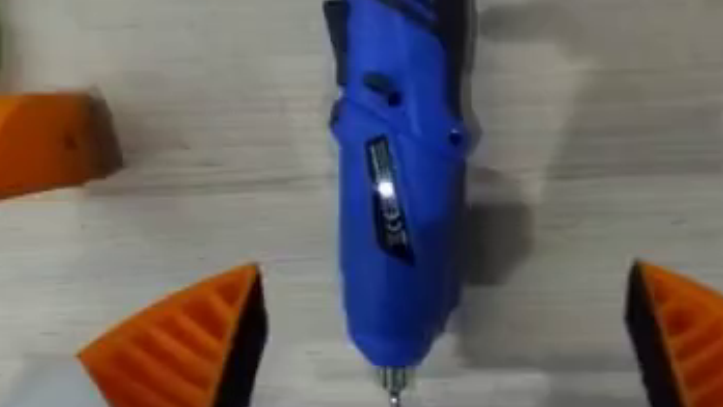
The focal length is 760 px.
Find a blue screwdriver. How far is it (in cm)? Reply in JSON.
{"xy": [395, 154], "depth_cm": 29.2}
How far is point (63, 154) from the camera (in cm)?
31.3
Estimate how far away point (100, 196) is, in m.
0.35
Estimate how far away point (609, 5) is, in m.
0.32
